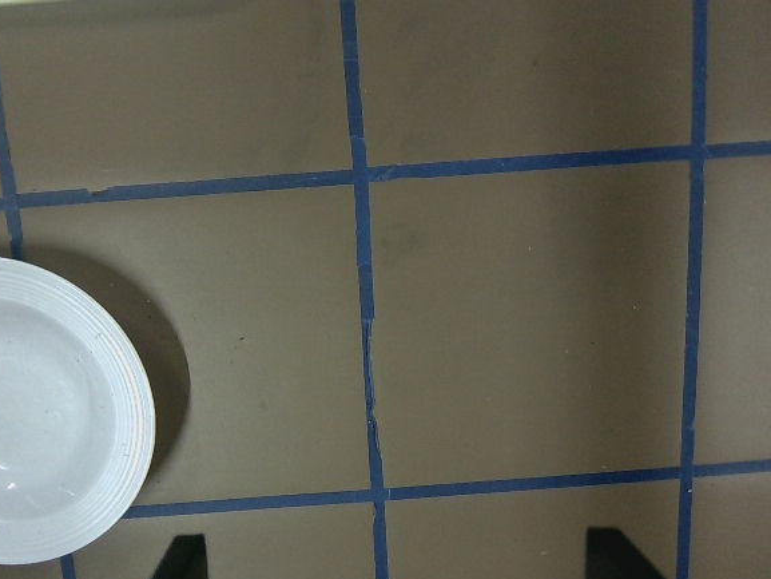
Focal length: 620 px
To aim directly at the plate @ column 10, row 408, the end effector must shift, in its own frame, down.
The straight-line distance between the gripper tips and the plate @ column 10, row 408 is 391 mm.
